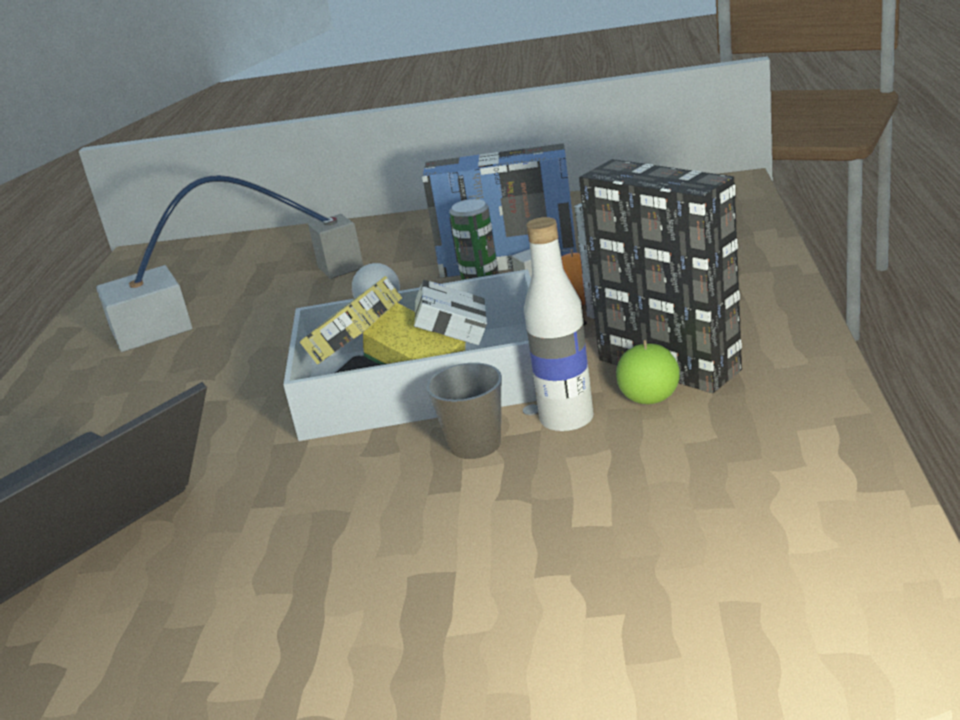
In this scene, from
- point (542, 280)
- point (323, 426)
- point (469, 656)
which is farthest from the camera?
point (323, 426)

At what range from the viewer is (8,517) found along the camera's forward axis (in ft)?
3.166

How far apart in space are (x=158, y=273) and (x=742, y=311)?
2.700 feet

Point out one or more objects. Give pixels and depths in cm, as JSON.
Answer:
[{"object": "box", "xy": [508, 196], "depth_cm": 154.8}]

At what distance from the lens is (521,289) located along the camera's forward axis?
55.63 inches

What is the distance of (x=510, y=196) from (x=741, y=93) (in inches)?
18.37

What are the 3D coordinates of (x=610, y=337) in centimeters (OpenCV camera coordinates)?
(15.3, -2.6, 129.4)

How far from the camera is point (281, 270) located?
1728mm

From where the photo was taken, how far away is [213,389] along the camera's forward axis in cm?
140.9

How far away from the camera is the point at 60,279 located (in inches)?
142.52

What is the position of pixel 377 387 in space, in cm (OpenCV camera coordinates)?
(-11.5, 3.1, 124.2)

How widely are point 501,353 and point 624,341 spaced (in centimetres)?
15.2

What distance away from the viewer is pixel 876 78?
4214 millimetres

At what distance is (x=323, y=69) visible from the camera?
18.848 ft

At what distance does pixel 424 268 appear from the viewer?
1.651m

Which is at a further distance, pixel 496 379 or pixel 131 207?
pixel 131 207

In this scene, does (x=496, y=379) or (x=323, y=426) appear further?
(x=323, y=426)

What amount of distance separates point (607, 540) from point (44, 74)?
4577 mm
